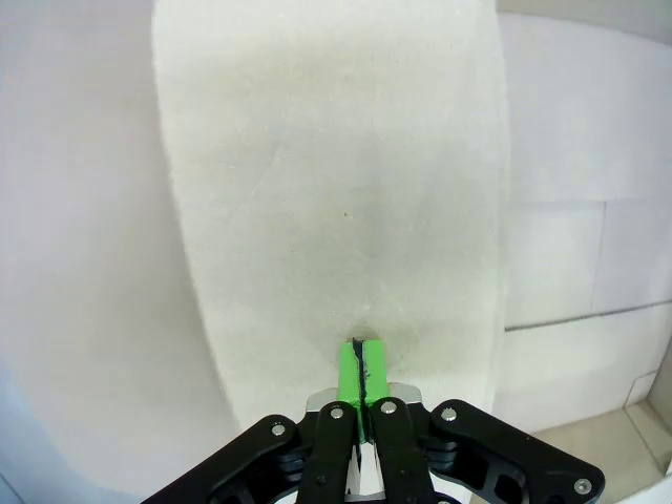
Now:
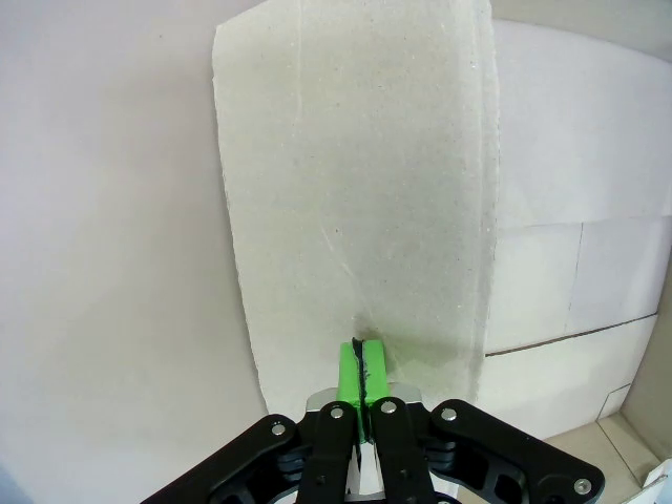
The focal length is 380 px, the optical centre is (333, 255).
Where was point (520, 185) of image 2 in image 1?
[542, 163]
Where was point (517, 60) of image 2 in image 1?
[535, 48]
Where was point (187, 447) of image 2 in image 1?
[227, 411]
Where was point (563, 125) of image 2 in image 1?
[582, 108]
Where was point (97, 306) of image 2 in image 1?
[151, 271]
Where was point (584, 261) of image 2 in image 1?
[607, 240]
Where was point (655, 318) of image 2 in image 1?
out of view
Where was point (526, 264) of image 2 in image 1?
[551, 239]
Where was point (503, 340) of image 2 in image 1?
[530, 314]
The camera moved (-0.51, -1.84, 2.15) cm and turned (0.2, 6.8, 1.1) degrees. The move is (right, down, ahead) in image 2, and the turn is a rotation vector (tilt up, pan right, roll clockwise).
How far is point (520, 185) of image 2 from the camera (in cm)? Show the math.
Match in image 1: (542, 163)
Lens distortion: too large to triangulate
Estimated depth ~ 20.7 cm
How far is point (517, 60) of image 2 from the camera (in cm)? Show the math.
Match in image 1: (535, 48)
Lens distortion: too large to triangulate
Estimated depth ~ 18.1 cm
